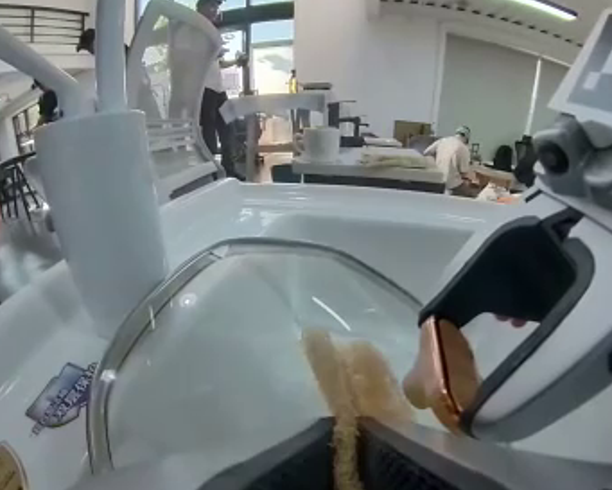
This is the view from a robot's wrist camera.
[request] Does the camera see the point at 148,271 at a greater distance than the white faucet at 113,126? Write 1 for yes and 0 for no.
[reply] 1
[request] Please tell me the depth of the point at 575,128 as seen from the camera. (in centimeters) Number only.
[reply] 8.1
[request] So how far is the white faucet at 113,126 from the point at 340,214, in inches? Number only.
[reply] 9.8
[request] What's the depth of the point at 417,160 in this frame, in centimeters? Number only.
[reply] 69.7
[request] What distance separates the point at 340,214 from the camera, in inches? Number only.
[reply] 12.6
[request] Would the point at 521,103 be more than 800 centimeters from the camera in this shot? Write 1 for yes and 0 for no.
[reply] 0
